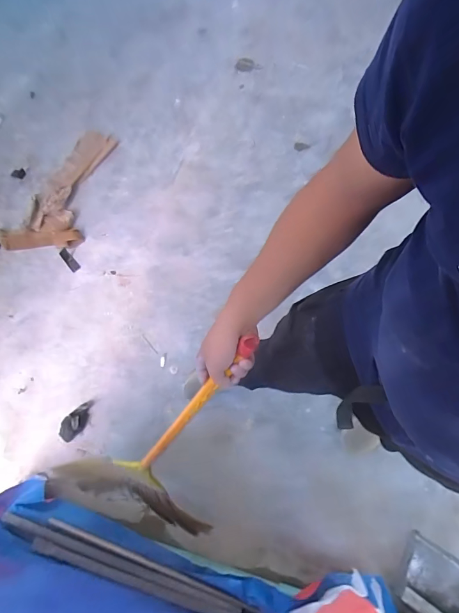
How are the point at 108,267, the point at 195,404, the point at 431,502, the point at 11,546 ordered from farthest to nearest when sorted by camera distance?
the point at 108,267 > the point at 431,502 > the point at 11,546 > the point at 195,404

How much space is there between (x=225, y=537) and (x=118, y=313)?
0.882 meters

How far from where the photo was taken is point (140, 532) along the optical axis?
3.972 feet

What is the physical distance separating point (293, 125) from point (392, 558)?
1.683 meters

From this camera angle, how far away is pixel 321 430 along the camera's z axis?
1320mm

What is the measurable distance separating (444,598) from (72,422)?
4.310ft

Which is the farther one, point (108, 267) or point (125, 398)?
point (108, 267)

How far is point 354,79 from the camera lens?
5.156 ft

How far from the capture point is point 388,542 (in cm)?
119.2

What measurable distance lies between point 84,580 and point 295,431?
0.770 m

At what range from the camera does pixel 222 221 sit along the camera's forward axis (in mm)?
1541

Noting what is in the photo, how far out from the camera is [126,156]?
1.591m

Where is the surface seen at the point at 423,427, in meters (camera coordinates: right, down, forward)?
(0.185, 0.115, 0.350)

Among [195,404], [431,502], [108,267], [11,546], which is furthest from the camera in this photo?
[108,267]

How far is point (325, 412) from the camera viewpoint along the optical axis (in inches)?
52.58

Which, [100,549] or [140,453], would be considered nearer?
[100,549]

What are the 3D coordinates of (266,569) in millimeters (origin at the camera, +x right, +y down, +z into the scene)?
(117, 835, 1167)

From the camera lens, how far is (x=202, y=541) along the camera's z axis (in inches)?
46.33

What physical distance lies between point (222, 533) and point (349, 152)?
3.968 feet

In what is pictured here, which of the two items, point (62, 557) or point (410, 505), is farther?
point (410, 505)

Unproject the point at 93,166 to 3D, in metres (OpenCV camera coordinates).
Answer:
(-0.629, -0.646, 1.691)

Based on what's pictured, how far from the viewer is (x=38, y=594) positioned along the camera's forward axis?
0.892 m

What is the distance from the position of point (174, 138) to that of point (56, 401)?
118.3 centimetres
